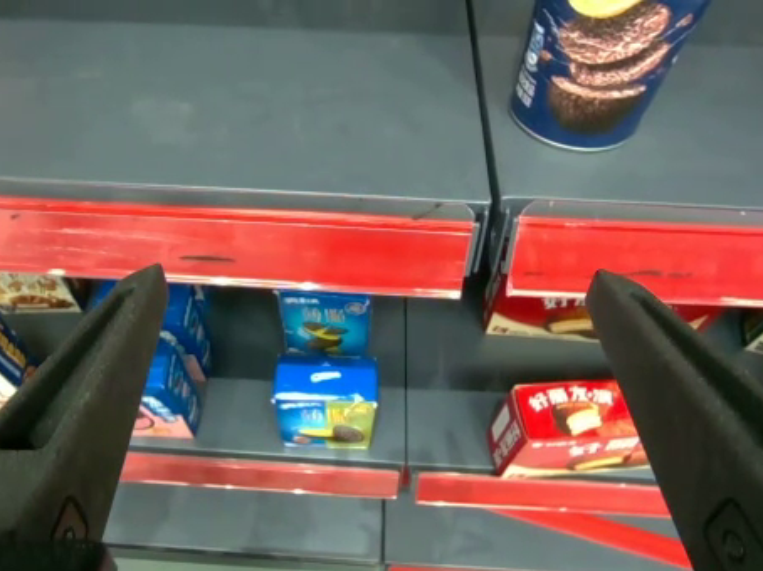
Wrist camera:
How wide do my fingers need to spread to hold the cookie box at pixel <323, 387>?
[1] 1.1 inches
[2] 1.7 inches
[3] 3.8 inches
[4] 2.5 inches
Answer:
3
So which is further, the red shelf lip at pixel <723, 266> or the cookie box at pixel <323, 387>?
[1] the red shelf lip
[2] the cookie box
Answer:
2
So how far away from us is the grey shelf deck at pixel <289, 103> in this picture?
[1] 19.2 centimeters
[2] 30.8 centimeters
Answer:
2
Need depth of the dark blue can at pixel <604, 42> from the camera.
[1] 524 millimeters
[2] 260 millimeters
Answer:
2
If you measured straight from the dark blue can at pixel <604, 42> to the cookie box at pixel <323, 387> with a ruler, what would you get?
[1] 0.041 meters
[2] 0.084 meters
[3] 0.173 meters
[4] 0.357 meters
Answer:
4
